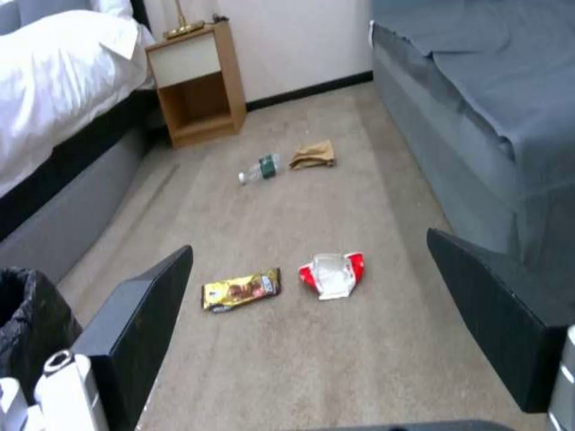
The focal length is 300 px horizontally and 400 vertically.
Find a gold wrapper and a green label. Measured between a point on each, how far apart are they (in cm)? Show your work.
Gold wrapper: pixel (224, 295), depth ~ 75.4 cm
Green label: pixel (266, 162), depth ~ 118.0 cm
Gap in the image plane ~ 31.8 cm
Depth gap = 118.0 - 75.4 = 42.6 cm
Distance = sqrt(gap in the image plane**2 + depth gap**2) = sqrt(31.8**2 + 42.6**2) = 53.2 cm
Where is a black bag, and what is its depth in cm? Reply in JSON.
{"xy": [39, 324], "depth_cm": 44.2}
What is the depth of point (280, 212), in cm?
100.3
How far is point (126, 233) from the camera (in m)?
1.144
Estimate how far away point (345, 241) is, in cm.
82.0
